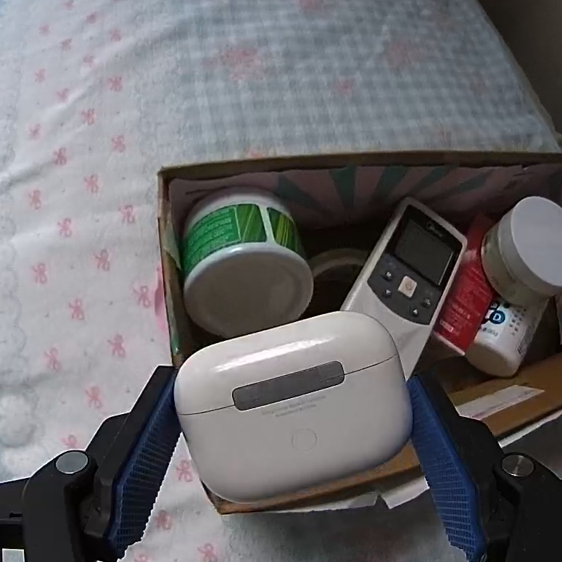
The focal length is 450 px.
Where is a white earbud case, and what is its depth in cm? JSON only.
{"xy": [290, 405], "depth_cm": 10.0}
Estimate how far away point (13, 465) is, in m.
0.241
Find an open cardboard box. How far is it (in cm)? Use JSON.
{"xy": [544, 401], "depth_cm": 23.9}
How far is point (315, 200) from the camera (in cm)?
28.8
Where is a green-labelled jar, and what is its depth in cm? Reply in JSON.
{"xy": [239, 263], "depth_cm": 21.9}
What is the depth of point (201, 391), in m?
0.101
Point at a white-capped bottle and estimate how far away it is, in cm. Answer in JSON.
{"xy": [522, 270], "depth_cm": 26.9}
